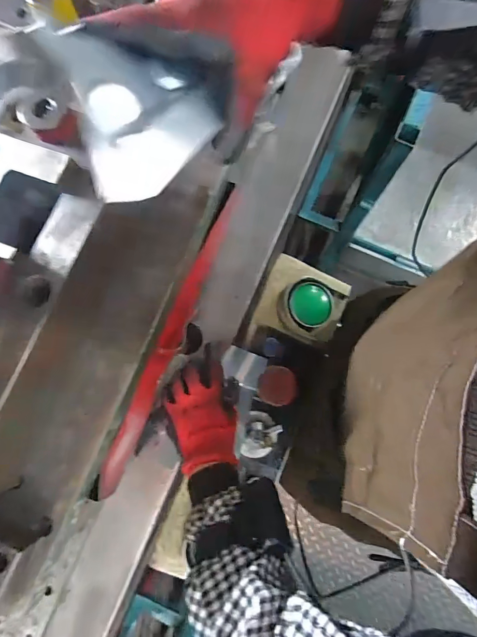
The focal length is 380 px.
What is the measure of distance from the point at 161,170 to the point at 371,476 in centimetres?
25.9

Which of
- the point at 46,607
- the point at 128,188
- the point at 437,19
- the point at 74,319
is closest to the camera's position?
the point at 128,188

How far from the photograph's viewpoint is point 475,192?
43.33 inches

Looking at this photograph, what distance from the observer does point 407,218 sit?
1.048 meters

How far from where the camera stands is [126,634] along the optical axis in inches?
34.39

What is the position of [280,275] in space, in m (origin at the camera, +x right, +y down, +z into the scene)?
(0.068, -0.070, 0.609)

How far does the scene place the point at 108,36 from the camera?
0.245 m

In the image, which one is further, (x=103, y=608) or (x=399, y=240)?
(x=399, y=240)

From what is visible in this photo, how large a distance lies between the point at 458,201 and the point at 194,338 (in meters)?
0.981

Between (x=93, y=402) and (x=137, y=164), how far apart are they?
0.972ft

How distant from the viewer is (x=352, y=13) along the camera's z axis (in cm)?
27.3

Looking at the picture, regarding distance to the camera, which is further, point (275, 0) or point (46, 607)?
point (46, 607)

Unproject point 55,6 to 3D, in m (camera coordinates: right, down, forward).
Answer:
(-0.176, -0.300, 0.364)

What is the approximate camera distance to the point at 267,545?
0.334 metres

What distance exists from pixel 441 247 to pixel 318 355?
80.2cm

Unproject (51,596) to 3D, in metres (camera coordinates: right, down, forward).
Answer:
(-0.241, 0.359, 0.489)

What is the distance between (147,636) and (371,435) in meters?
1.692

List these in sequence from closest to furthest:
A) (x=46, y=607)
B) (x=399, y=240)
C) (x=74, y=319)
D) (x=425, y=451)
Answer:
(x=425, y=451)
(x=74, y=319)
(x=46, y=607)
(x=399, y=240)

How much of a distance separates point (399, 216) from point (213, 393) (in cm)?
82.7

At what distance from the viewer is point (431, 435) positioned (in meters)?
0.227

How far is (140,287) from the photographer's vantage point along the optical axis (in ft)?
1.470

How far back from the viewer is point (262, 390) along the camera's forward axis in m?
0.573
